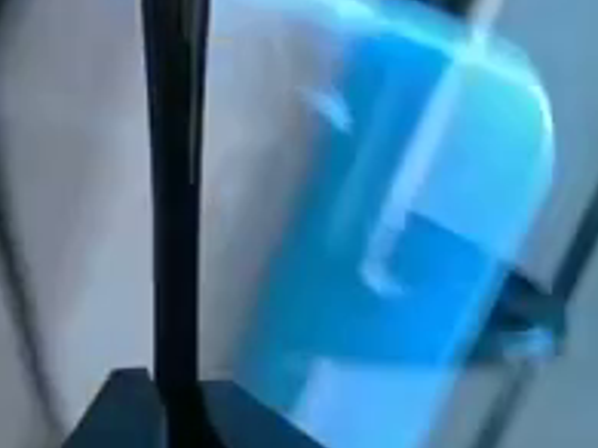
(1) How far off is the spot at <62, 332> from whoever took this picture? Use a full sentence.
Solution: From where the picture was taken, the spot at <62, 332> is about 26.4 centimetres away.
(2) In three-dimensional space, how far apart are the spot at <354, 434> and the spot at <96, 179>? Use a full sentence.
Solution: The distance of the spot at <354, 434> from the spot at <96, 179> is about 13.2 centimetres.
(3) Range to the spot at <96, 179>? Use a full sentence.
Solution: The camera is separated from the spot at <96, 179> by 25.2 centimetres.
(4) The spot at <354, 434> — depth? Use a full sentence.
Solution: The spot at <354, 434> sits 33.2 centimetres from the camera.
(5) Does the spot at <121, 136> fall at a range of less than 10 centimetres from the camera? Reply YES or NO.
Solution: NO.
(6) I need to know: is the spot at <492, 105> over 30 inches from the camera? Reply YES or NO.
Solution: NO.
